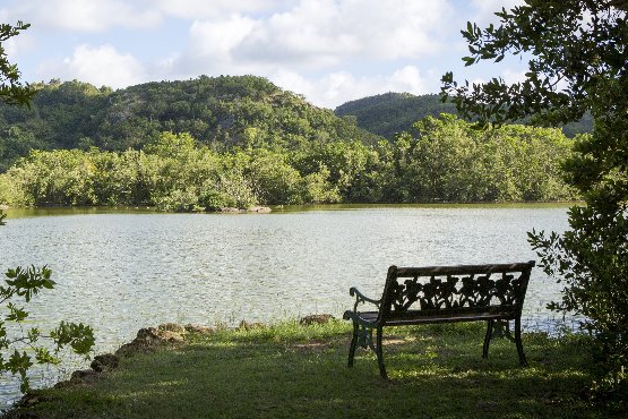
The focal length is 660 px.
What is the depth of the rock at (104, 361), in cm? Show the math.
Edges: (89, 366), (118, 358)
True size: about 38.7 cm
Size in the image = sqrt((118 - 89)^2 + (366 - 358)^2) = 30 px
Depth = focal length * true size / size in the image = 660 * 38.7 / 30 = 851.4 cm
